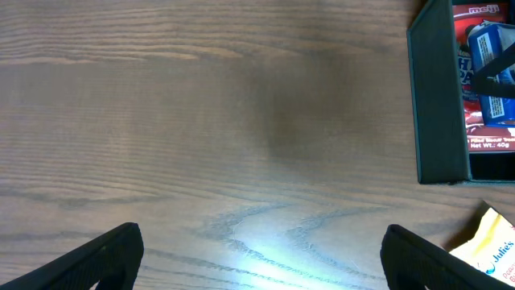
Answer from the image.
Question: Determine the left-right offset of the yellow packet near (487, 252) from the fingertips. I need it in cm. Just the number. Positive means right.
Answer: 21.8

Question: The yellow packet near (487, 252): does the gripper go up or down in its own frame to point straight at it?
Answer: down

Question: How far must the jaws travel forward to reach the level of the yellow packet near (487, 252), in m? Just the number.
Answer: 0.107

